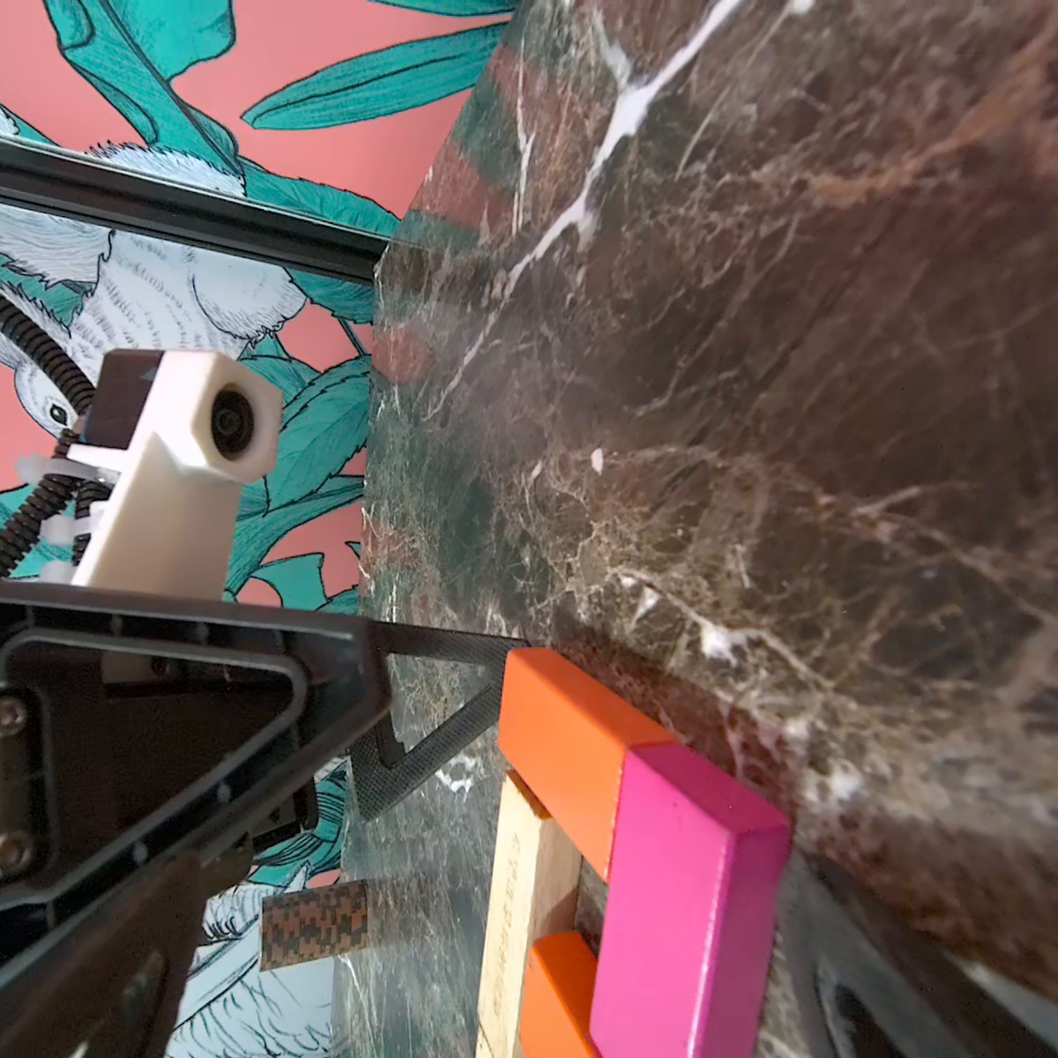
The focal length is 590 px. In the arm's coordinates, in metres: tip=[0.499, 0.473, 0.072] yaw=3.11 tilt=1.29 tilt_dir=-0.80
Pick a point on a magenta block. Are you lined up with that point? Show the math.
Magenta block: at (689, 880)
Where the gripper would land, going straight down: (659, 865)
Error right in the picture: about 0.008 m
Error up in the picture: about -0.001 m
Picture right, in the arm's axes = (cos(yaw), sin(yaw)) = (cos(3.11), sin(3.11)) = (-1.000, 0.032)
Picture up, in the arm's axes = (-sin(yaw), cos(yaw)) = (-0.032, -1.000)
Move = error right * picture right + error up * picture up = 0.008 * (-1.000, 0.032) + (-0.001) * (-0.032, -1.000) = (-0.008, 0.001) m
Goal = tip + move = (0.499, 0.473) + (-0.008, 0.001) = (0.491, 0.474) m
Distance to move = sqrt((-0.008)^2 + 0.001^2) = 0.008 m
Lined up (within 0.02 m)? 0.008 < 0.02, so yes
